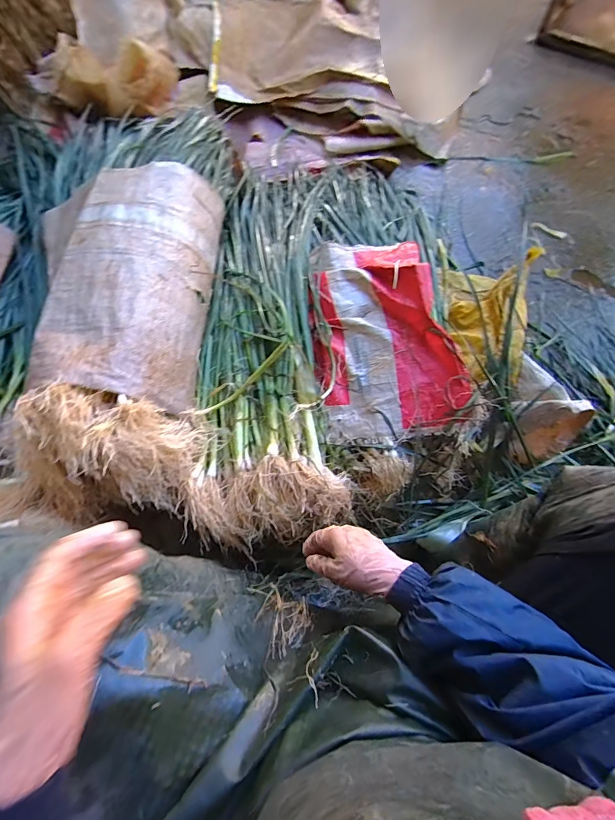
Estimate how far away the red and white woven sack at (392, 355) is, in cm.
66.3
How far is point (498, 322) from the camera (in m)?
0.624
